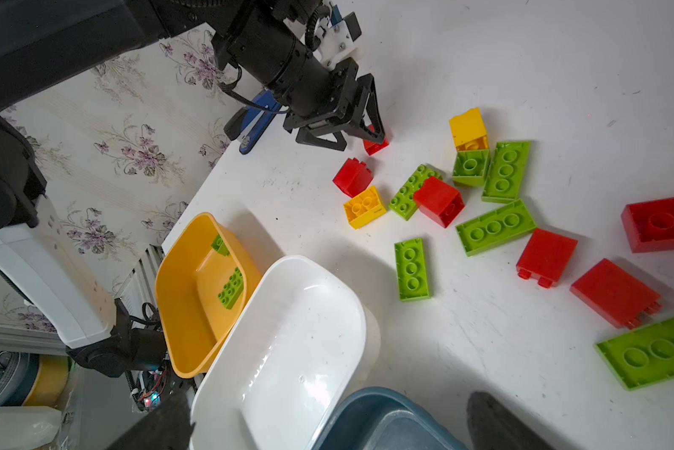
Exchanging the hollow yellow brick near column 364, row 207 with the red lego near column 548, row 251, does the hollow yellow brick near column 364, row 207 travel toward the image's right or left side?
Answer:
right
If the hollow yellow brick near column 364, row 207 were picked up and set down right beside the red lego near column 548, row 251, would it have moved mostly toward the camera or away from the camera?
Answer:
toward the camera
Pulled directly away from the camera, would the red lego near column 548, row 251 lead the way ahead of the hollow yellow brick near column 364, row 207?
Answer:
no
Suppose the hollow yellow brick near column 364, row 207 is slid to the right in the camera's view while the gripper stays still. Relative to the gripper, is the hollow yellow brick near column 364, row 207 moving toward it or away from it?
Answer:
away from it
